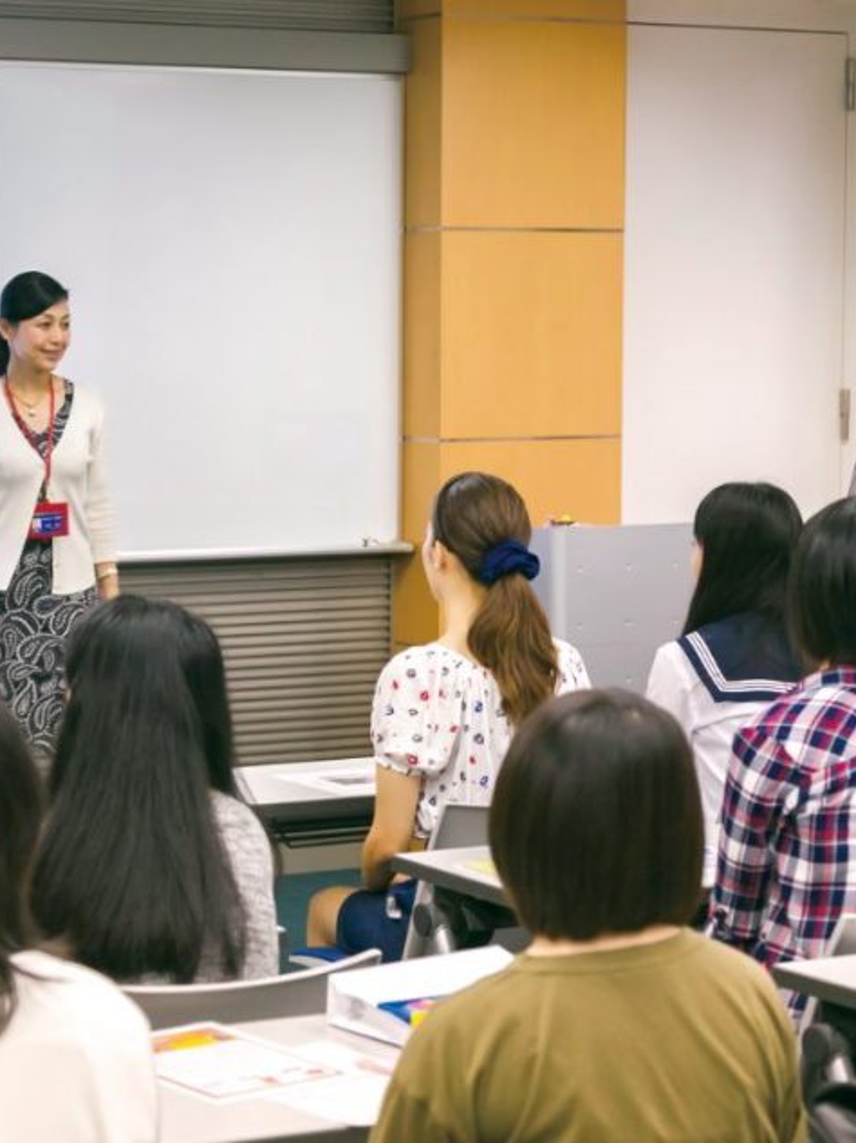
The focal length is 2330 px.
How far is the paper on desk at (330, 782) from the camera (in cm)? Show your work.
Edges: (279, 778), (373, 778)
True size ≈ 19.9 cm
Size in the image = 373 − 279 = 94 px
Depth = focal length × true size ÷ size in the image = 2330 × 19.9 ÷ 94 = 493.3 cm
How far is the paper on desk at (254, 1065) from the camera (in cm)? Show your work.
Edges: (154, 1036), (307, 1082)
True size ≈ 19.0 cm
Size in the image = √((307 − 154)² + (1082 − 1036)²) = 160 px
Depth = focal length × true size ÷ size in the image = 2330 × 19.0 ÷ 160 = 276.7 cm
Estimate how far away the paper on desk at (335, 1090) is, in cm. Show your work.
Edges: (291, 1047), (388, 1081)
True size ≈ 11.9 cm
Size in the image = √((388 − 291)² + (1081 − 1047)²) = 103 px
Depth = focal length × true size ÷ size in the image = 2330 × 11.9 ÷ 103 = 269.2 cm
